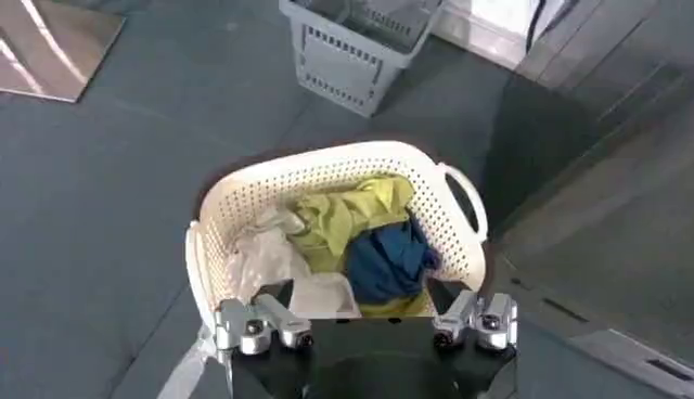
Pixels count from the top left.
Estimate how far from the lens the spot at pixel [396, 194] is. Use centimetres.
56.8 centimetres
